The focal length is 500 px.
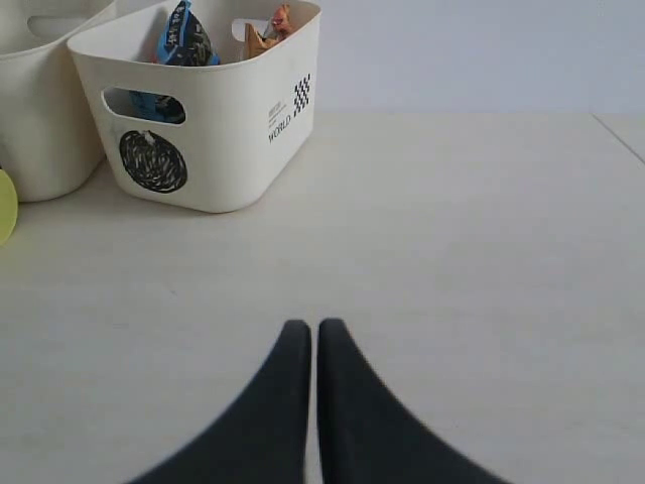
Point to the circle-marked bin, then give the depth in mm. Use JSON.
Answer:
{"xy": [231, 121], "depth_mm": 408}

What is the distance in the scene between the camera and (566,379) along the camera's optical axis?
0.321m

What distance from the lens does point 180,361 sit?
0.330 meters

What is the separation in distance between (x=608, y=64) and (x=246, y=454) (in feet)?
2.294

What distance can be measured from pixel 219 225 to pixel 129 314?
120 millimetres

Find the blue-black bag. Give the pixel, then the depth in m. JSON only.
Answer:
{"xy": [183, 36], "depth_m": 0.500}

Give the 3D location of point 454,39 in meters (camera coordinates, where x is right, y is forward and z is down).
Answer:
(0.162, 0.608, -0.220)

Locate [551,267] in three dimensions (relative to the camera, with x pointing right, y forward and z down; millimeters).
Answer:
(188, 409, 38)

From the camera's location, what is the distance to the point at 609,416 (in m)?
0.299

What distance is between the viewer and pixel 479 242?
1.430 ft

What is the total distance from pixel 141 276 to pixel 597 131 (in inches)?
21.77

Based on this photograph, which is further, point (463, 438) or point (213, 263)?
point (213, 263)

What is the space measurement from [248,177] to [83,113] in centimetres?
17.2

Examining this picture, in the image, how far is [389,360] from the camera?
332 millimetres

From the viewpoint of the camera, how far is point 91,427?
11.50 inches

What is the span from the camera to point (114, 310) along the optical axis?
0.368 m

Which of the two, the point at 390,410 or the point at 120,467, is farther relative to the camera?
the point at 120,467

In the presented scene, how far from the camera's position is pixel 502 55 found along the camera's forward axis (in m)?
0.617

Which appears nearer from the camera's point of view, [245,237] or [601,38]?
[245,237]
